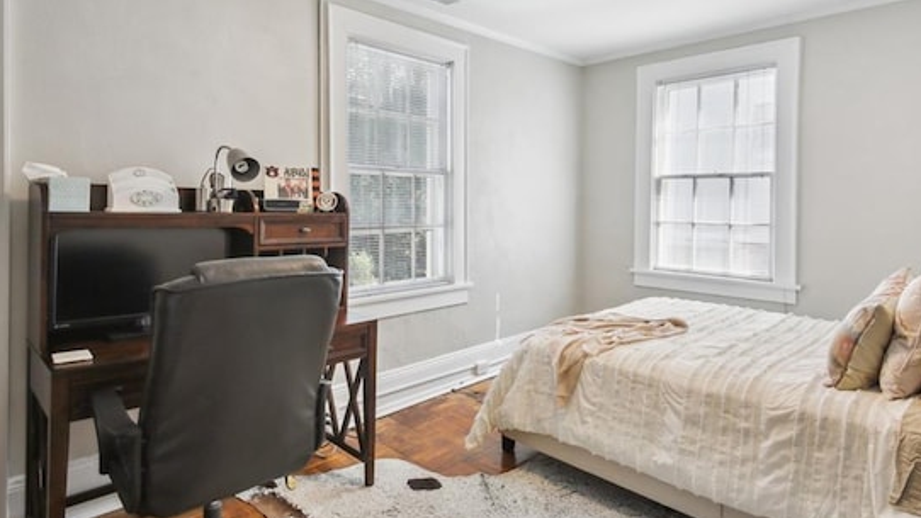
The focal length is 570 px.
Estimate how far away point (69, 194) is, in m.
1.999
